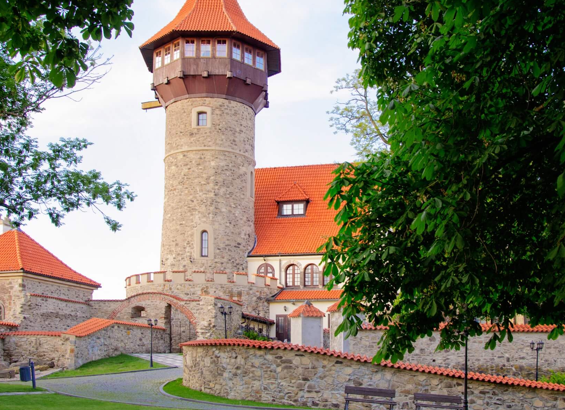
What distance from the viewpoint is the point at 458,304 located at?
8732mm

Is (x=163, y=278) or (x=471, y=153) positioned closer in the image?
(x=471, y=153)

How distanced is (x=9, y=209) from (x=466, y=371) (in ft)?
38.4

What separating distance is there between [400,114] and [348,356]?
1057 cm

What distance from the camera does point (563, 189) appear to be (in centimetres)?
445

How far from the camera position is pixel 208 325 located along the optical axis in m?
33.3

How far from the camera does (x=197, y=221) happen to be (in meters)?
38.6

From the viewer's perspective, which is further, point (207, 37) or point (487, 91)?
point (207, 37)

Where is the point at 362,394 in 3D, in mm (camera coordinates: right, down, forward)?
(1852, 4384, 17302)

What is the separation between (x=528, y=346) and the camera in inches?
831

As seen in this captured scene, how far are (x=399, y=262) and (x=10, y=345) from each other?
2424cm

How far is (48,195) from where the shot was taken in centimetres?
1957

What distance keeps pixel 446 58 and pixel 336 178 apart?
1862mm

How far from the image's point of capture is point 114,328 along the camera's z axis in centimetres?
3023

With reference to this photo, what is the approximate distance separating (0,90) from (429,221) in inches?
520

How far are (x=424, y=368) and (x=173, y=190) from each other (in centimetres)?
2414

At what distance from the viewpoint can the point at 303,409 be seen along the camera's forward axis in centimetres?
1755

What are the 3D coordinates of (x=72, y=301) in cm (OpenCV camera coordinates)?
(-995, 460, 3650)

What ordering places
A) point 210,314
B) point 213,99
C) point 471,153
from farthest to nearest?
point 213,99, point 210,314, point 471,153

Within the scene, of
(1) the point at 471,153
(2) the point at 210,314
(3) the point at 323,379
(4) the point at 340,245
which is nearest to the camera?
(1) the point at 471,153

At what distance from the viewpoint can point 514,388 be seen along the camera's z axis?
17255mm

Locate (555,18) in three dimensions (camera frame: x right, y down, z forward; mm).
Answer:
(2777, -1898, 7383)

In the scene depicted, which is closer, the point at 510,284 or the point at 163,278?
the point at 510,284
